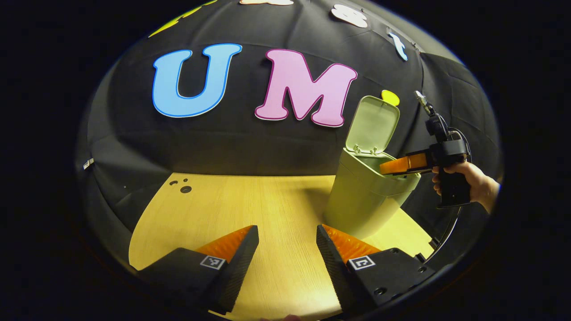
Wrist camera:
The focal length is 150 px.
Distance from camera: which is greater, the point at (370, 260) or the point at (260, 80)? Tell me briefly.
The point at (260, 80) is deeper.

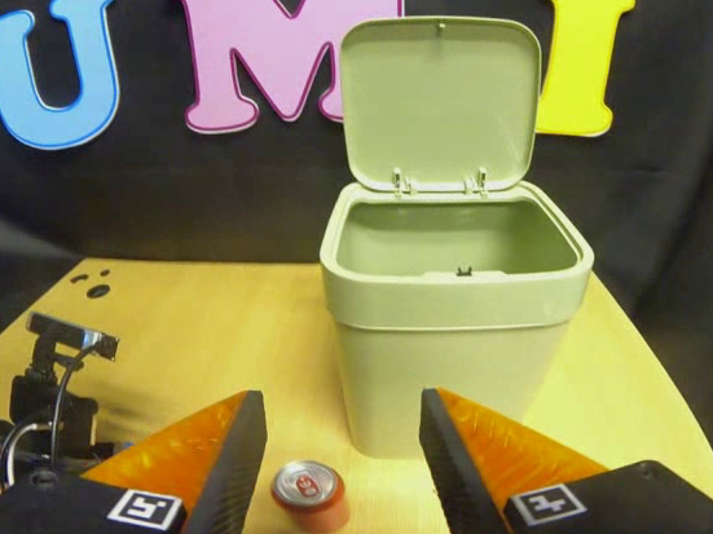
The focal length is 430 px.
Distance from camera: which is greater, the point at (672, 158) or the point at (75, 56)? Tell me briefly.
The point at (672, 158) is deeper.

